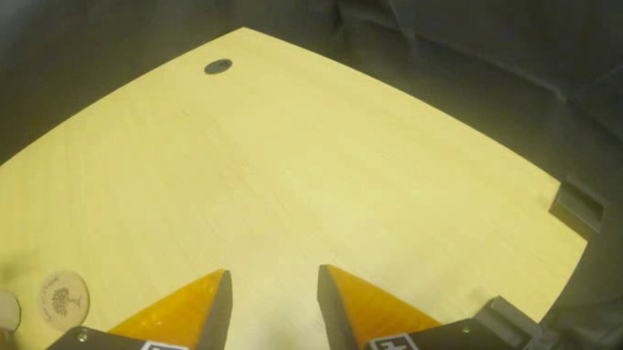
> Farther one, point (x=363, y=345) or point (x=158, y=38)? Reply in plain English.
That would be point (x=158, y=38).
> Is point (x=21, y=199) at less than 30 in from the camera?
yes
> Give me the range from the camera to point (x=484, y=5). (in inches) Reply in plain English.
Roughly 13.1 in.
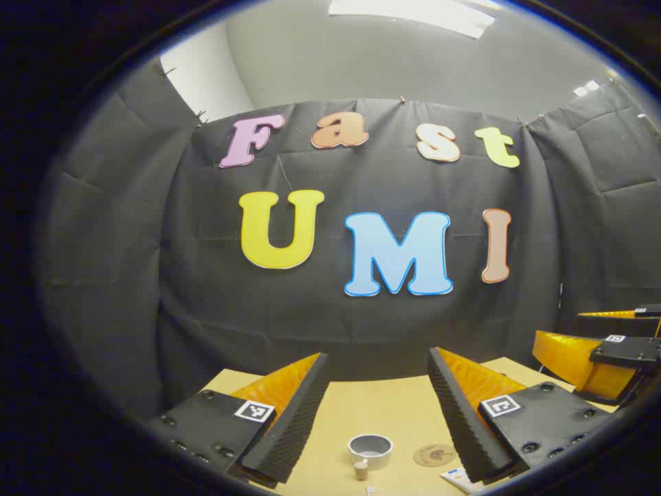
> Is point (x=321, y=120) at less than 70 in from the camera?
yes
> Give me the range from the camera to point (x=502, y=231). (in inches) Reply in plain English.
Roughly 26.2 in.
